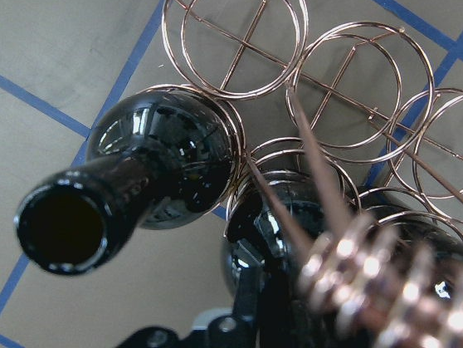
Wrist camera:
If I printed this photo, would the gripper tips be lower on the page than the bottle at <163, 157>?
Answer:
Yes.
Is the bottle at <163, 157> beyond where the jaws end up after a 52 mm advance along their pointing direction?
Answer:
no
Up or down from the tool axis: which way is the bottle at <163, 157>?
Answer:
In gripper coordinates, pointing straight at the bottle at <163, 157> requires the gripper to move up.
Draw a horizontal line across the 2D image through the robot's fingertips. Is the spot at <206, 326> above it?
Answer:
No.
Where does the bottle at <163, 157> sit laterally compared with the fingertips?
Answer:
Roughly 2.3 in to the left for the bottle at <163, 157>.
